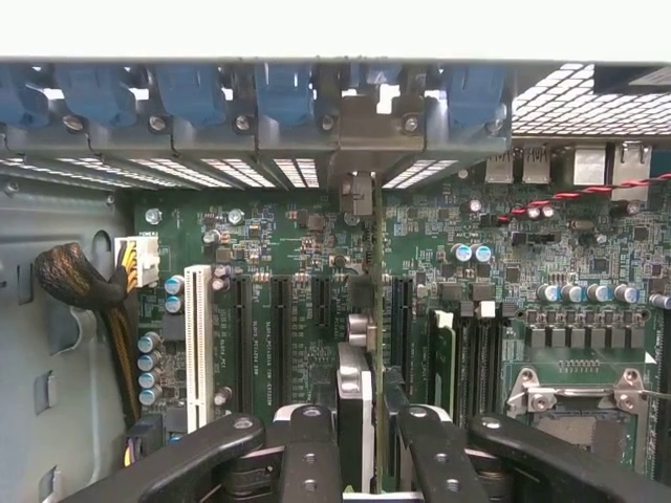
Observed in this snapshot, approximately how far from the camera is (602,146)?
7.15 inches

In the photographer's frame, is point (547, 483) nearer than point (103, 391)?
Yes

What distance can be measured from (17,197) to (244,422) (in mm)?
114

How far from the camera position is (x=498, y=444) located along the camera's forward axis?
9.2 centimetres

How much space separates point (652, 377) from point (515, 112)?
0.573ft

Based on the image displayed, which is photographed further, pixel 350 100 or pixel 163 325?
pixel 163 325

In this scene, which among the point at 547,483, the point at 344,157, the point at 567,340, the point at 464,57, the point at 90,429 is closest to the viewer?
the point at 464,57

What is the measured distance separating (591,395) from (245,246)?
0.642 feet

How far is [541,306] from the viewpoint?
21.5 centimetres

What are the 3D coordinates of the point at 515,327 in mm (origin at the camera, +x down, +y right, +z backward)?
(37, 95, -216)

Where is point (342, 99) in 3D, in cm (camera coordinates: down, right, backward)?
(-3.8, 0.2, -9.9)

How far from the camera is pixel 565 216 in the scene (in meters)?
0.212

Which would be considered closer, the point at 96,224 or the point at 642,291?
the point at 96,224

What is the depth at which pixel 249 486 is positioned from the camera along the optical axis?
91 mm

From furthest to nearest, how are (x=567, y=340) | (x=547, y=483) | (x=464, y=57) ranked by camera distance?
(x=567, y=340), (x=547, y=483), (x=464, y=57)

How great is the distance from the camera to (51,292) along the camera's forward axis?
143 mm

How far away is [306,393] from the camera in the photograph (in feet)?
0.710

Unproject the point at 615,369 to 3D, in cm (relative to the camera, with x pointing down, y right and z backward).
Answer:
(6.0, 15.0, -21.7)

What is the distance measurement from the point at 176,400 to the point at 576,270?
220 mm

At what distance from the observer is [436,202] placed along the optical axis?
211mm

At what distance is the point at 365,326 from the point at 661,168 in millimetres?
176

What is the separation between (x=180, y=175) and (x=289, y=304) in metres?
0.088

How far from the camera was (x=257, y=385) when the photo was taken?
216mm
